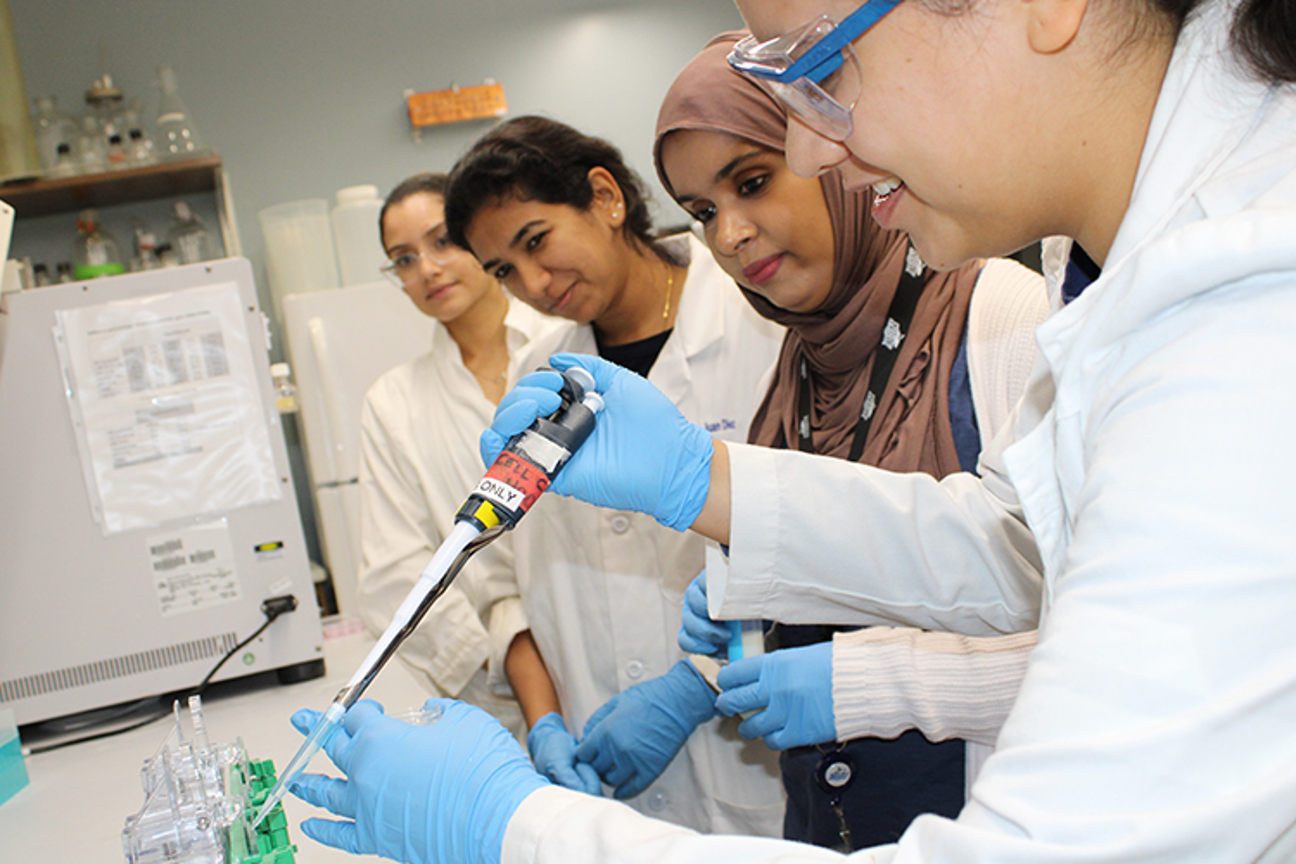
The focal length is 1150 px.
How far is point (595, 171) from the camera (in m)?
0.917
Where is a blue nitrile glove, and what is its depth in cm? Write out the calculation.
Location: (617, 443)
Edge pixels: (510, 391), (709, 488)
Size in pixels = sqrt((709 - 510)^2 + (488 - 391)^2) = 221 px
Actual size ≈ 12.0 cm
Distance = focal length * actual size / size in pixels = 1150 * 12.0 / 221 = 62.4 cm
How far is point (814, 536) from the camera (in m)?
0.600
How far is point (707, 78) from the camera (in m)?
0.726
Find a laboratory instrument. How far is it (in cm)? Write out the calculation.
Location: (463, 541)
Edge pixels: (253, 825), (591, 375)
Size in pixels = sqrt((591 - 253)^2 + (825 - 375)^2) = 563 px
Actual size ≈ 27.0 cm
Distance = focal length * actual size / size in pixels = 1150 * 27.0 / 563 = 55.2 cm
